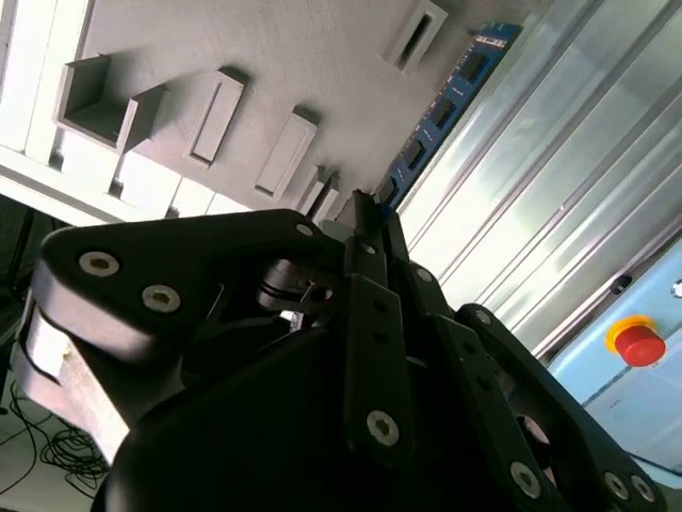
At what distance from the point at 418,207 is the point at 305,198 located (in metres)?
0.082

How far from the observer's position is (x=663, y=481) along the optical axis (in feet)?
1.330

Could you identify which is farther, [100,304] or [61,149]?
[61,149]

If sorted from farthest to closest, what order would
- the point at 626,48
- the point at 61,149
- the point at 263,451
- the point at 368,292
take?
1. the point at 61,149
2. the point at 626,48
3. the point at 368,292
4. the point at 263,451

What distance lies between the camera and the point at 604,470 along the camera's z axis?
84 millimetres

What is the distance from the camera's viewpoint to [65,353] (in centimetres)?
7.3

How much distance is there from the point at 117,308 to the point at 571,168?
29.3 cm

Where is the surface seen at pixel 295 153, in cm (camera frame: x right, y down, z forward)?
(-2.7, -6.0, 25.6)

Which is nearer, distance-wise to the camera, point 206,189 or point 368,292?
point 368,292

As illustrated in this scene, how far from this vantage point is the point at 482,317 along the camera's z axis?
0.125m

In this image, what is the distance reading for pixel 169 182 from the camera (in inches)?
11.16

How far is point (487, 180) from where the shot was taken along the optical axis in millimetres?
284

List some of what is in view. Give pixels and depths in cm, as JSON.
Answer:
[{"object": "blue stick", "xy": [447, 101], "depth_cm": 15.3}, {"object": "red button", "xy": [638, 344], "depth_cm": 29.3}]

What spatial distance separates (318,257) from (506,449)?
0.066 meters

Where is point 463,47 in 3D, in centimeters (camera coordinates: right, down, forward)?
(6.9, -11.5, 23.6)

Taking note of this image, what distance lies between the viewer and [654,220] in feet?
0.988

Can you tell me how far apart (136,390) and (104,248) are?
2.7 centimetres

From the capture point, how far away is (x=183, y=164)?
0.270m
